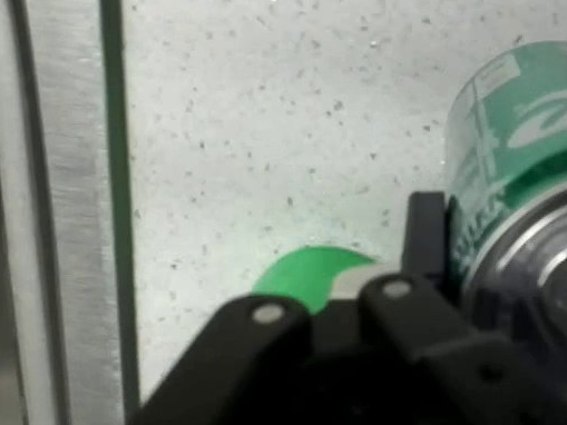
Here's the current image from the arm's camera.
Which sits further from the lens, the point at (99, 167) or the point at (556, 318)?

the point at (99, 167)

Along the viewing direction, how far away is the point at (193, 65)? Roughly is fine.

28 cm

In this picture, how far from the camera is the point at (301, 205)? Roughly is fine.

30 cm

